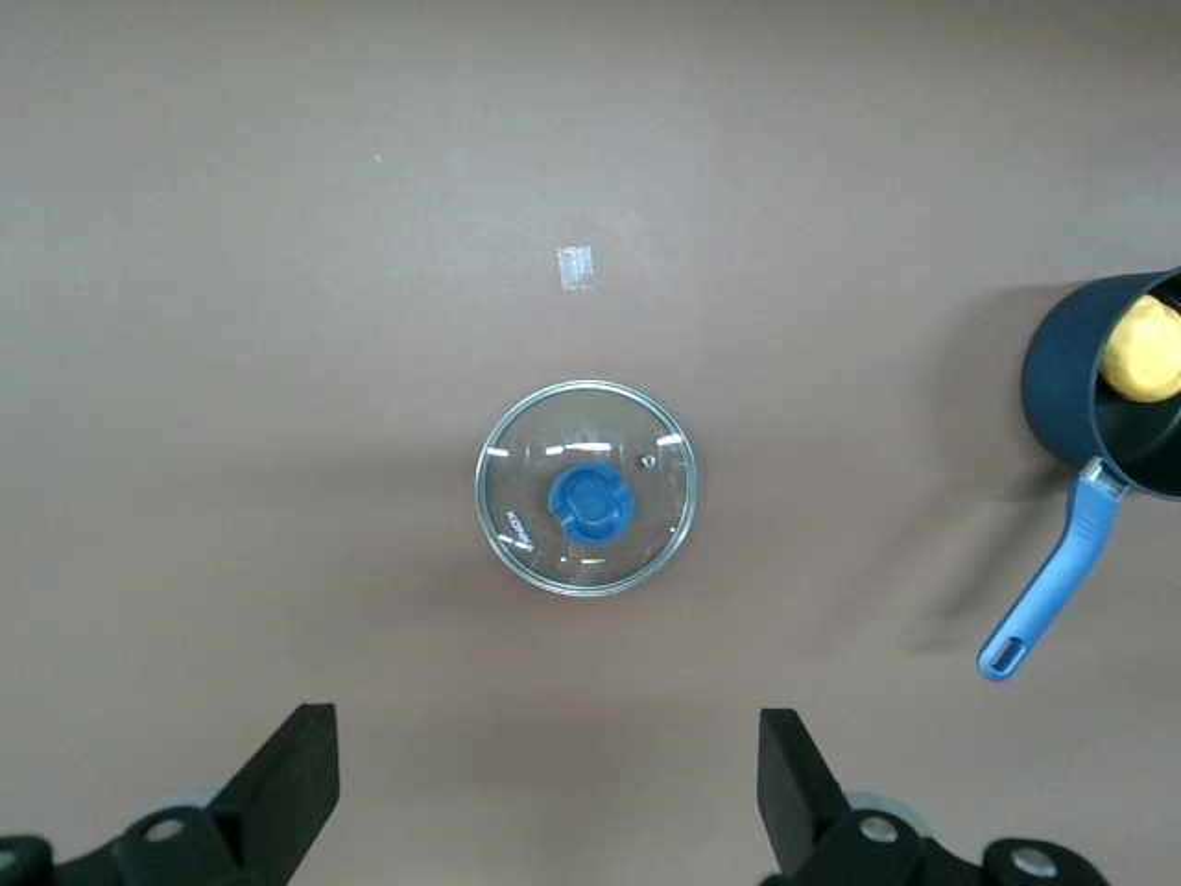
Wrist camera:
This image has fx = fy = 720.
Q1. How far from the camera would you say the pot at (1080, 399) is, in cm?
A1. 50.2 cm from the camera.

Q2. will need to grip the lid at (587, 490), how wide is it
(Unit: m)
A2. About 0.171 m.

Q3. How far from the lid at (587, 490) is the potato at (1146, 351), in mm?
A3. Best guess: 427 mm.

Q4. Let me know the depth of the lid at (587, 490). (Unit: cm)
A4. The camera is 50.9 cm from the lid at (587, 490).

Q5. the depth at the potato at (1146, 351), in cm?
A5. Around 52.5 cm.

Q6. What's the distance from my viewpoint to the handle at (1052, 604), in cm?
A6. Roughly 50.6 cm from the viewpoint.

